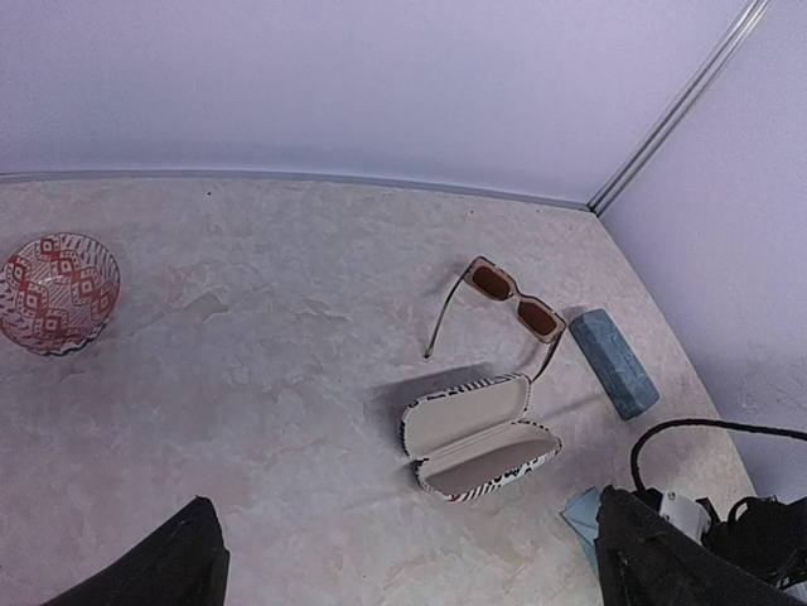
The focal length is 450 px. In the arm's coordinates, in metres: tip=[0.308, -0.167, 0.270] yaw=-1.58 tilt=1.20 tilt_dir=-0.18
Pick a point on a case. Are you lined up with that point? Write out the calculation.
Case: at (469, 442)
Going straight down, the gripper lands at: (268, 585)
Gap right in the picture ≈ 0.175 m
Gap up in the picture ≈ 0.147 m
Picture right, in the arm's axes = (cos(yaw), sin(yaw)) = (cos(-1.58), sin(-1.58)) = (-0.009, -1.000)
Picture up, in the arm's axes = (-sin(yaw), cos(yaw)) = (1.000, -0.009)
Move = gap right × picture right + gap up × picture up = 0.175 × (-0.009, -1.000) + 0.147 × (1.000, -0.009) = (0.145, -0.176) m
New position = tip + move = (0.308, -0.167) + (0.145, -0.176) = (0.453, -0.343) m
Length of the move = √(0.145² + (-0.176)²) = 0.228 m
Lined up (within 0.02 m)? 0.228 ≥ 0.02, so no
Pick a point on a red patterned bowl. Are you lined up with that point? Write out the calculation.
Red patterned bowl: at (59, 283)
Going straight down, the gripper lands at: (268, 585)
Gap right in the picture ≈ -0.240 m
Gap up in the picture ≈ 0.204 m
Picture right, in the arm's axes = (cos(yaw), sin(yaw)) = (cos(-1.58), sin(-1.58)) = (-0.009, -1.000)
Picture up, in the arm's axes = (-sin(yaw), cos(yaw)) = (1.000, -0.009)
Move = gap right × picture right + gap up × picture up = -0.240 × (-0.009, -1.000) + 0.204 × (1.000, -0.009) = (0.206, 0.238) m
New position = tip + move = (0.308, -0.167) + (0.206, 0.238) = (0.514, 0.071) m
Length of the move = √(0.206² + 0.238²) = 0.315 m
Lined up (within 0.02 m)? 0.315 ≥ 0.02, so no
